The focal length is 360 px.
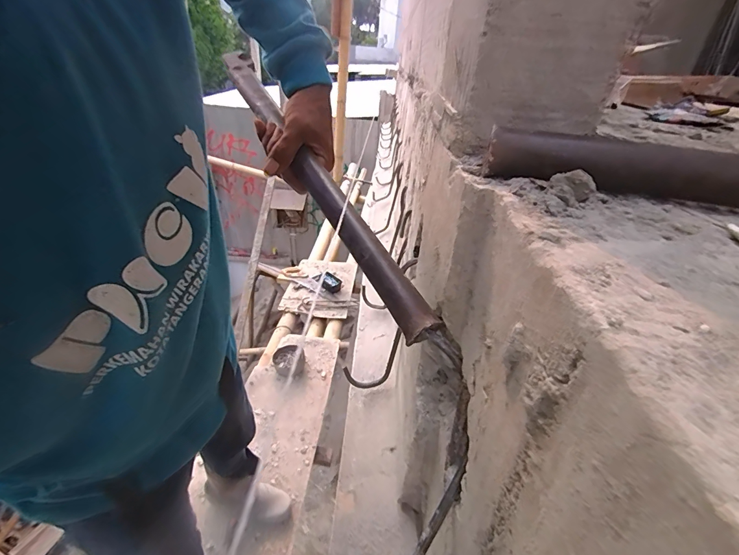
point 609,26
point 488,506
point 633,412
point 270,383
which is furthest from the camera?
point 270,383

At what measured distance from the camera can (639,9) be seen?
236 mm

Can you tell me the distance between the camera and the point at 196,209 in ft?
0.874

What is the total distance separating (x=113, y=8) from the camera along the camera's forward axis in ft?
0.591

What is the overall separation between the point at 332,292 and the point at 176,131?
1817mm

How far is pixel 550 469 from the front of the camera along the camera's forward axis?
132 mm

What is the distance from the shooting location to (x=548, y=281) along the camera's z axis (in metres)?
0.143

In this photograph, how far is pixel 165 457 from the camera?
42.2 centimetres

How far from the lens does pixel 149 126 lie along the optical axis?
0.697 feet

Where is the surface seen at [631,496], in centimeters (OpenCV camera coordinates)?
(6.7, 5.6, 9.2)

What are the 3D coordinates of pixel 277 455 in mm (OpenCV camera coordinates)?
(-319, 614, 1248)

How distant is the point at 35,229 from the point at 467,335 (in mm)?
251

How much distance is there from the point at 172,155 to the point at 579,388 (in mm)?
254

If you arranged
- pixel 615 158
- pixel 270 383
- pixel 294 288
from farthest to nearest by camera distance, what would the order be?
pixel 294 288 > pixel 270 383 > pixel 615 158

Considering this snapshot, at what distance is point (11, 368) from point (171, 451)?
0.295 meters

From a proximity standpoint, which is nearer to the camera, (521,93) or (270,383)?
(521,93)

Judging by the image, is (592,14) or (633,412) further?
(592,14)

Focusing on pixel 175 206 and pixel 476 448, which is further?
pixel 175 206

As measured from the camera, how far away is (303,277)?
210.4 centimetres

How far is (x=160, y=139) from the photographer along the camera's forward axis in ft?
0.727

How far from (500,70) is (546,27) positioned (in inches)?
1.43

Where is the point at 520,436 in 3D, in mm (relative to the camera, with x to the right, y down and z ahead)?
(67, 70, 161)

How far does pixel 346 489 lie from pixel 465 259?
14.90 inches
